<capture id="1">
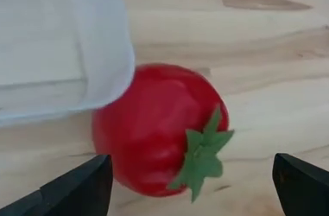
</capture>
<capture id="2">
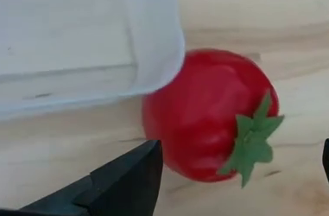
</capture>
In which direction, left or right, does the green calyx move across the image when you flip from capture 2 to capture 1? left
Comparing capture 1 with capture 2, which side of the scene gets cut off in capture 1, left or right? left
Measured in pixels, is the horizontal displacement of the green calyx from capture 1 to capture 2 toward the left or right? right
